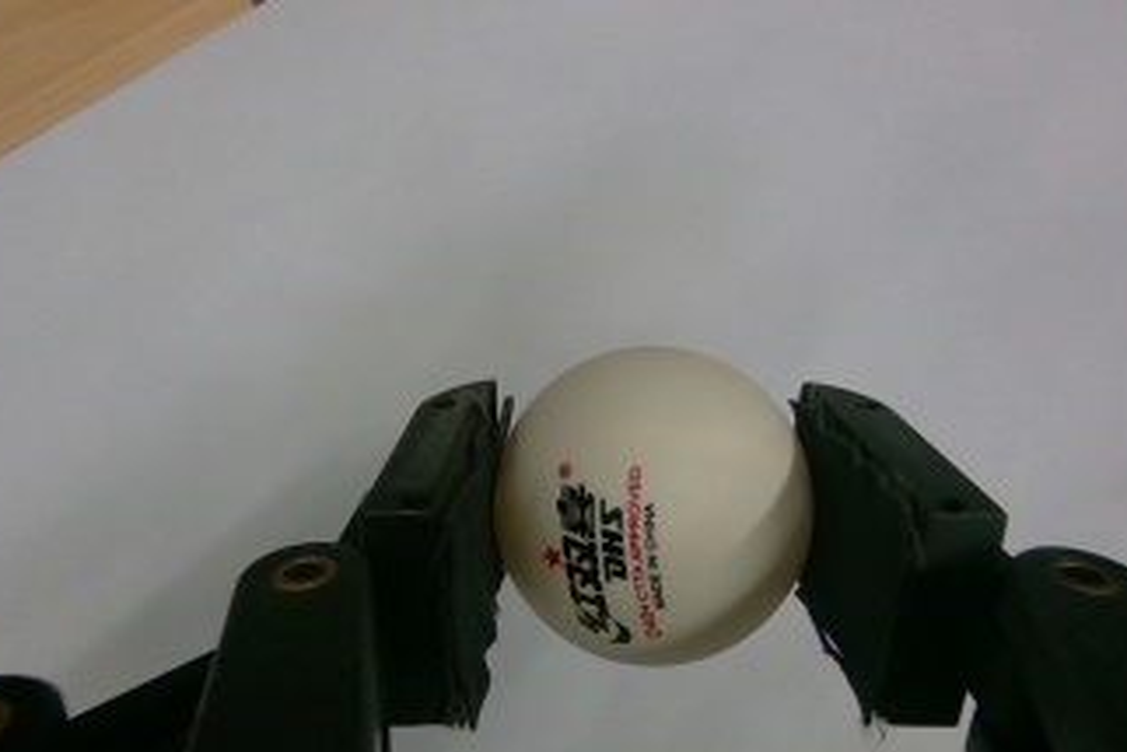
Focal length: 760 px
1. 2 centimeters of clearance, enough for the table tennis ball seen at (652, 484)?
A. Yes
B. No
B
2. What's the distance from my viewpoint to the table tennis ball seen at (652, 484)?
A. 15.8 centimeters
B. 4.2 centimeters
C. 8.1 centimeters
C
